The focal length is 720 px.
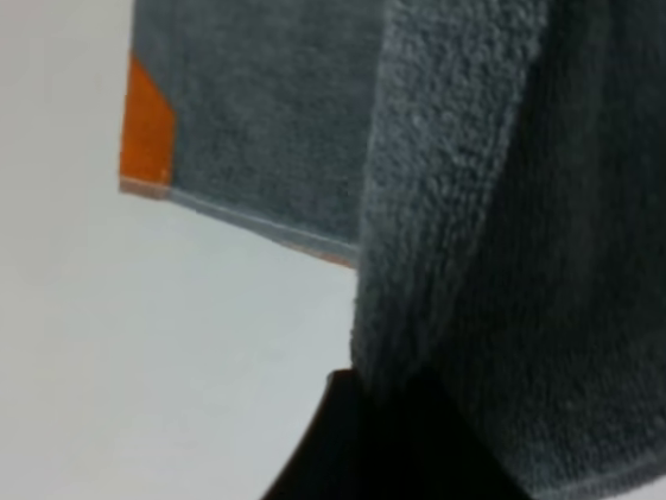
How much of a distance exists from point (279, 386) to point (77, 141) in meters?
0.130

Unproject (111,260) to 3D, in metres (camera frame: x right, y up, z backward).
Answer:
(-0.091, -0.004, -0.300)

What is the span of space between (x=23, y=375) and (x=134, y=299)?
0.070 metres

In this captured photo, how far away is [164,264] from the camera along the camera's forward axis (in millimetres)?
290

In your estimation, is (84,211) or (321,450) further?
(84,211)

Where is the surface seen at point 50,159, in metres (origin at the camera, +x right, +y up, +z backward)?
(-0.117, 0.037, -0.305)

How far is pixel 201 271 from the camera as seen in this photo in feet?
0.927

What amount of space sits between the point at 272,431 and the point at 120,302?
8.3 centimetres

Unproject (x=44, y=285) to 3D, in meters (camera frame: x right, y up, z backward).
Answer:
(-0.123, -0.015, -0.314)

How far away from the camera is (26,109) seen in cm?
30.7

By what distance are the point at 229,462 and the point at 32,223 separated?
13.1 centimetres

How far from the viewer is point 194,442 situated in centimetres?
29.4

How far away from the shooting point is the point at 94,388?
31.1 cm

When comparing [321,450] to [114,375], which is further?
[114,375]

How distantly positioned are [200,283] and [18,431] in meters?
0.119

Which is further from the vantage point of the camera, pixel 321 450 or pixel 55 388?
pixel 55 388

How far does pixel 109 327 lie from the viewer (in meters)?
0.304

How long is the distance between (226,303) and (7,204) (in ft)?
0.365

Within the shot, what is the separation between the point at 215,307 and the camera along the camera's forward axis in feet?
0.928

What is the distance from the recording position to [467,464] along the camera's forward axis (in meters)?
0.092

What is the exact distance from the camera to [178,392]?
295mm
